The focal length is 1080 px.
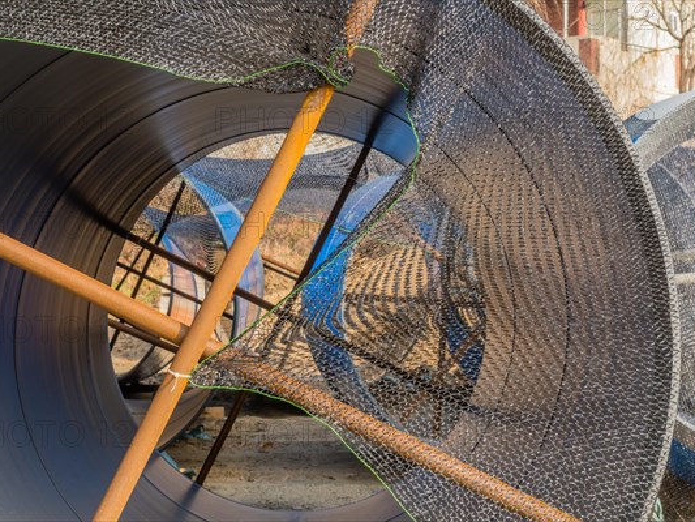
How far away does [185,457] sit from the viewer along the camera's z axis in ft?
29.7

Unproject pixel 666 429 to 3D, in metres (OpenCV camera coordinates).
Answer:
(0.96, 0.51, 3.24)

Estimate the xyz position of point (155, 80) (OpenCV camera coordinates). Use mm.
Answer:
(-955, -900, 5363)

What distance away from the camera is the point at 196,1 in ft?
10.0

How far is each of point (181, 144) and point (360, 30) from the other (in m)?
3.89

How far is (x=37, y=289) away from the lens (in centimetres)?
594

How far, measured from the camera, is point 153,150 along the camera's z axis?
6636 millimetres

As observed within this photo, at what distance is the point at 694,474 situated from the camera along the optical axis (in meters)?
6.99

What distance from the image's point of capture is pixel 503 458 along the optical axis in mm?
3496

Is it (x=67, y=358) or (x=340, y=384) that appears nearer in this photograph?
(x=340, y=384)

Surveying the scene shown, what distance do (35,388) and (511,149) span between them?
3.38 m

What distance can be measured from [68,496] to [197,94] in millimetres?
2222

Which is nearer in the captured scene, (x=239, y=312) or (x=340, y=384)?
(x=340, y=384)

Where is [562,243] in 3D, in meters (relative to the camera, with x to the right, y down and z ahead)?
(0.68, -0.06, 3.43)

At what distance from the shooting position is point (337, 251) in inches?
118

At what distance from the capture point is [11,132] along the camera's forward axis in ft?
16.3

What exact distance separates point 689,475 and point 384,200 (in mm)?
4695

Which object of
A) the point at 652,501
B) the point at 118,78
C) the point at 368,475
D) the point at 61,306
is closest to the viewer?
the point at 652,501

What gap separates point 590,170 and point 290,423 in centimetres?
730

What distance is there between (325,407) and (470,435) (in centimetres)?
56

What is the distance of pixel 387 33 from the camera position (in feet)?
10.2

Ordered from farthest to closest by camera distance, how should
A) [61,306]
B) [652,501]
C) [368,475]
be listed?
[368,475]
[61,306]
[652,501]

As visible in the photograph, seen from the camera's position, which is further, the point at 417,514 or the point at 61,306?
the point at 61,306
